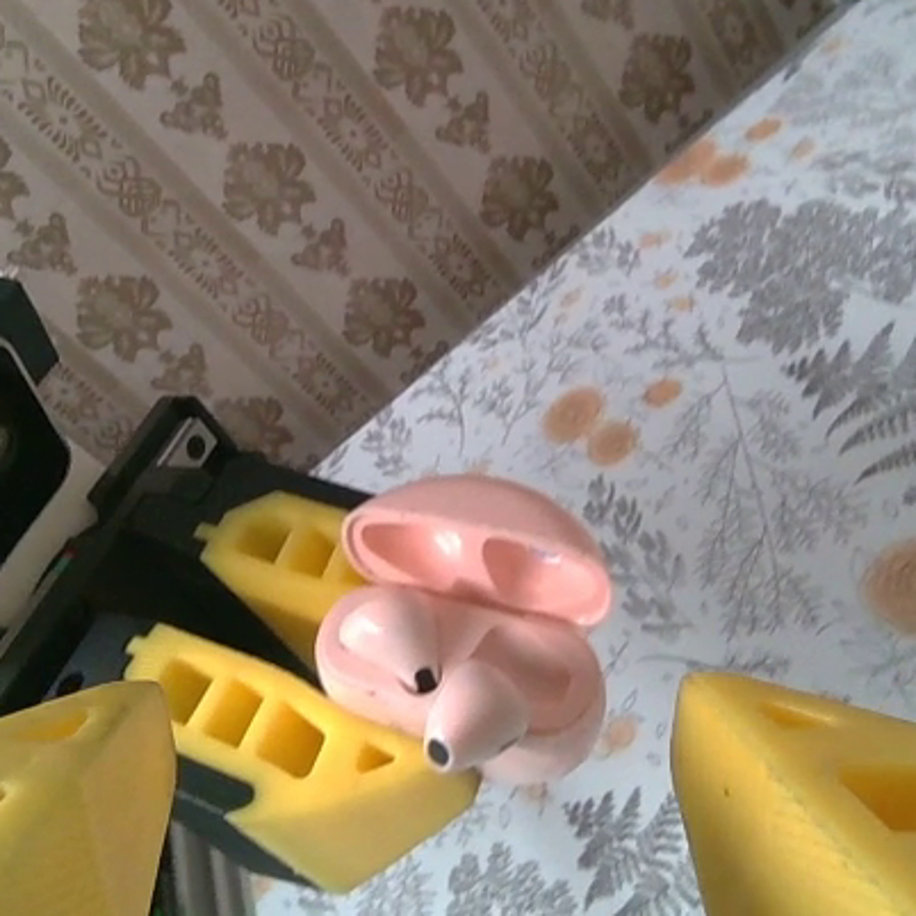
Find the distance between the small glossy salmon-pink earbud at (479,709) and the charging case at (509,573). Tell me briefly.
Approximately 0.9 inches.
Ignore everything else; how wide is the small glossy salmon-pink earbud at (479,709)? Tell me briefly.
Roughly 0.6 inches.
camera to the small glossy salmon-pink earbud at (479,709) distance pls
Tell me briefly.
5.2 inches.
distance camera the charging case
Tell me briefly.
It's 5.8 inches away.
